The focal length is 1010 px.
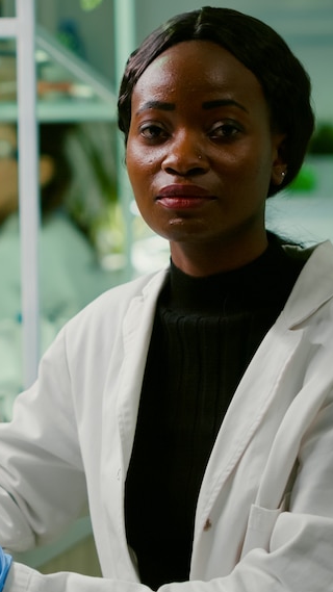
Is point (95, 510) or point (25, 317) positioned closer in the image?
point (95, 510)

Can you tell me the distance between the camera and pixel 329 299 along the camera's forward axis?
4.51 ft

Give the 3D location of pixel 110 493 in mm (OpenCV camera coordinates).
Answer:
(-78, 279, 1427)

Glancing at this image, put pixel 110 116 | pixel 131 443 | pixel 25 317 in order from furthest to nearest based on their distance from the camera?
pixel 110 116, pixel 25 317, pixel 131 443

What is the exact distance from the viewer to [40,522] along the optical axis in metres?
1.57

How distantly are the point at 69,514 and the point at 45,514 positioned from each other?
6 centimetres

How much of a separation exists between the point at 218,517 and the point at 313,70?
2.14 metres

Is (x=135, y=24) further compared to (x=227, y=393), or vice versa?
(x=135, y=24)

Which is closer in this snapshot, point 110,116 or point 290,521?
point 290,521

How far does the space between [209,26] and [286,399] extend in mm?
494

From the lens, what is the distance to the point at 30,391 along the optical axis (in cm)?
162

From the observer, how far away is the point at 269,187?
4.75ft

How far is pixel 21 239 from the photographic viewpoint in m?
2.52

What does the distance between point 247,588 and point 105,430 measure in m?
0.38

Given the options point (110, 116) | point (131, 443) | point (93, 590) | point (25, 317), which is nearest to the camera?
point (93, 590)

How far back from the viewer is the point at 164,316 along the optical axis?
151 cm

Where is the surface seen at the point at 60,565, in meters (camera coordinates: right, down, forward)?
(-0.24, 0.61, 2.28)

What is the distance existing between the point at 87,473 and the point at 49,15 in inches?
66.4

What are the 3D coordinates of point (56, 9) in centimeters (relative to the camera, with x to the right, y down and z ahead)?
(-31, -81, 289)

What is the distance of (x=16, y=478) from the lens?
1.55 meters

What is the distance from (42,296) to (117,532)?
50.3 inches

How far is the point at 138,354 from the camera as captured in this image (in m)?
1.48

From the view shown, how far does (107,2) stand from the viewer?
308 cm
